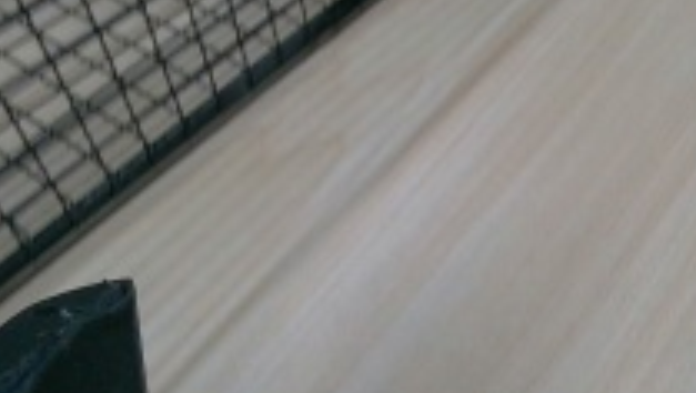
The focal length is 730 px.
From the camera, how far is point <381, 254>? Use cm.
In camera coordinates, point <381, 254> has a depth of 18.7 cm.
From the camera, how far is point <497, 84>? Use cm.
In camera coordinates, point <497, 84> has a depth of 22.7 cm.
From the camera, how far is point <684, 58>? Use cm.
In camera coordinates, point <684, 58> has a depth of 23.0 cm.
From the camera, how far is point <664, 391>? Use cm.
In camera coordinates, point <664, 391> has a depth of 15.5 cm.
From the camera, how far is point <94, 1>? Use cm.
In camera coordinates, point <94, 1> has a depth of 26.6 cm.
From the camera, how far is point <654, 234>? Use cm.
In camera coordinates, point <654, 234> has a depth of 18.4 cm.
